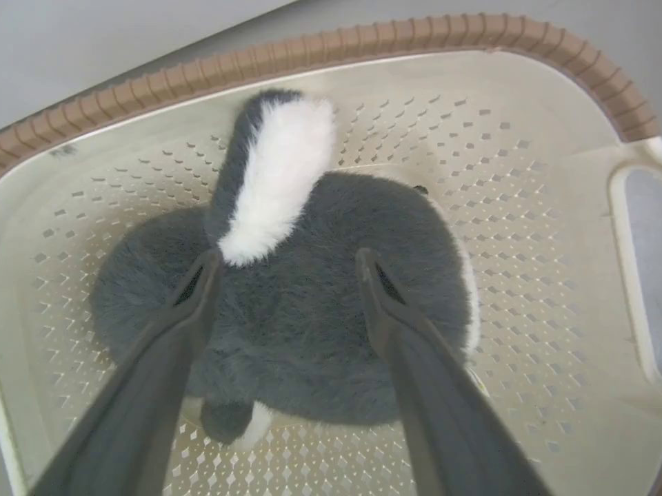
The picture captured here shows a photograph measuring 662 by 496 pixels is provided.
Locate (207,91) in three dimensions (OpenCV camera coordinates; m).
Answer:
(-0.049, -0.062, 0.127)

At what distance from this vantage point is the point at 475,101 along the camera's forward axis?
0.161m

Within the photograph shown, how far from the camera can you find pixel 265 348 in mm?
171

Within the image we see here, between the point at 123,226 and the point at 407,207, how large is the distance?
16.6 cm

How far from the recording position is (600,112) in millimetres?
138

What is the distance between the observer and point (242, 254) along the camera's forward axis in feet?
0.546

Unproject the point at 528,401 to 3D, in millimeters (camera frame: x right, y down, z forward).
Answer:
(115, 91, 208)

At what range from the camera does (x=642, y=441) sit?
0.150m

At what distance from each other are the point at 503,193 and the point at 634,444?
132 mm

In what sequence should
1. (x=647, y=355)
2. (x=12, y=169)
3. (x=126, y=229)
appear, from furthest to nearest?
(x=126, y=229), (x=647, y=355), (x=12, y=169)

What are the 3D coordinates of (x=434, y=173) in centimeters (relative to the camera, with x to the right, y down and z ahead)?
(6.9, -5.0, 23.4)

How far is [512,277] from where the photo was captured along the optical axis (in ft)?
0.719

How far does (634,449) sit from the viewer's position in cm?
15.2

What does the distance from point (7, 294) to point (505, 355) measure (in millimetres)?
285

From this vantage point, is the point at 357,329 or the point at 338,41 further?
the point at 357,329

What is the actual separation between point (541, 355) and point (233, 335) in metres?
0.175

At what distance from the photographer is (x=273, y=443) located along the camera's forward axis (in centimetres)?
24.4

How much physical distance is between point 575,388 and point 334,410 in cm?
12.5

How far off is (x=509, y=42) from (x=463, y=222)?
13.2 centimetres

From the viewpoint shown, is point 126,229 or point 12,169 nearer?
point 12,169

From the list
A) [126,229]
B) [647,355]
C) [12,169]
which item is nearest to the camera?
[12,169]

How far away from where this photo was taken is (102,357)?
189mm
